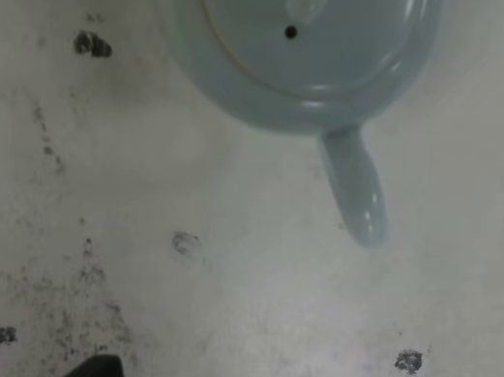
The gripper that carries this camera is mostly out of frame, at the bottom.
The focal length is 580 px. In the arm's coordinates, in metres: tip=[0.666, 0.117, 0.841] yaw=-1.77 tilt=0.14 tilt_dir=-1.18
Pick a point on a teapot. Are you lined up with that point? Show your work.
Teapot: at (301, 49)
Where the gripper would land: (292, 226)
Gap right in the picture ≈ -0.003 m
Gap up in the picture ≈ 0.064 m
Picture right, in the arm's axes = (cos(yaw), sin(yaw)) = (cos(-1.77), sin(-1.77)) = (-0.198, -0.980)
Picture up, in the arm's axes = (-sin(yaw), cos(yaw)) = (0.980, -0.198)
Move = gap right · picture right + gap up · picture up = -0.003 · (-0.198, -0.980) + 0.064 · (0.980, -0.198) = (0.063, -0.010) m
Target = tip + move = (0.666, 0.117) + (0.063, -0.010) = (0.729, 0.107) m
Length of the move = √(0.063² + (-0.010)²) = 0.064 m
Lined up (within 0.02 m)? 0.064 ≥ 0.02, so no
